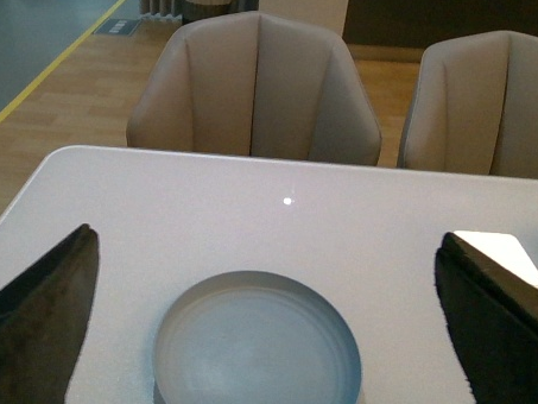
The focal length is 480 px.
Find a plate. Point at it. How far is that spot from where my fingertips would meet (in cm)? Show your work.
Where the fingertips would meet: at (263, 244), depth ≈ 10.2 cm
Plate: at (257, 351), depth ≈ 47.6 cm
Ahead = object depth - fingertip depth = 47.6 - 10.2 = 37.4 cm
Right of the fingertips ≈ 2.7 cm
Down from the fingertips ≈ 18.7 cm
Total distance = sqrt(ahead^2 + right^2 + down^2) = sqrt(37.4^2 + 2.7^2 + 18.7^2) = 41.9 cm
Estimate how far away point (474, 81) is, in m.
0.88
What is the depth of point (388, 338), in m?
0.49
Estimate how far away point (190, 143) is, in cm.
92.3
